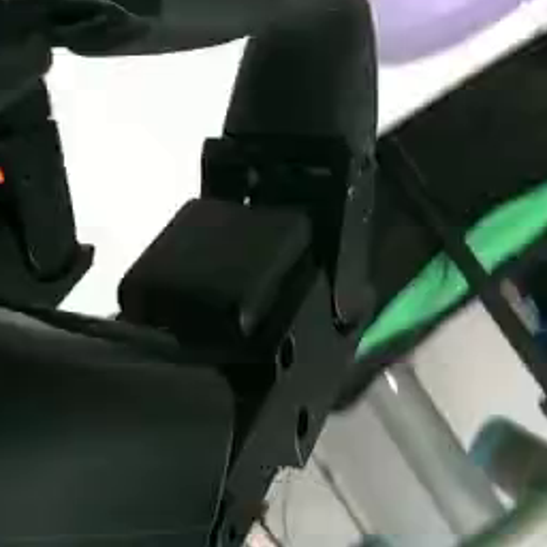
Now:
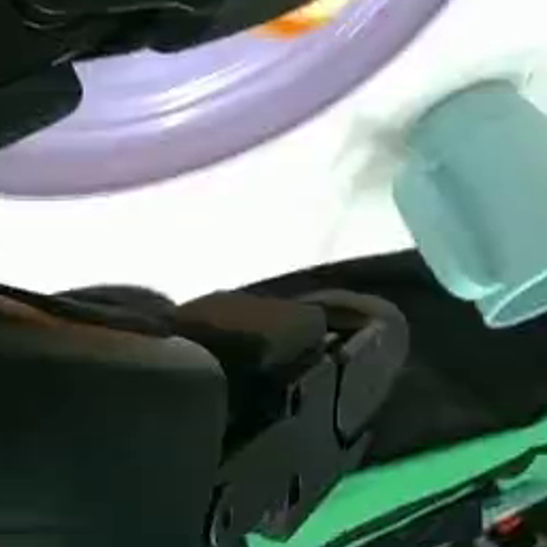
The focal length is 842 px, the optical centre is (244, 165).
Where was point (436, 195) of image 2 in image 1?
out of view
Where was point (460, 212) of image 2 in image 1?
out of view
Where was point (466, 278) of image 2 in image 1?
out of view
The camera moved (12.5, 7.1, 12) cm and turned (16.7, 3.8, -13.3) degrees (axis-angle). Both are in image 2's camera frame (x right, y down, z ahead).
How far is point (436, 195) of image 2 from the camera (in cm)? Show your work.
Same point in image 1: out of view, so can't triangulate
Depth by eye ≈ 37.9 cm
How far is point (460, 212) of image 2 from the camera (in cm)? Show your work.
Same point in image 1: out of view, so can't triangulate
Depth by eye ≈ 37.2 cm
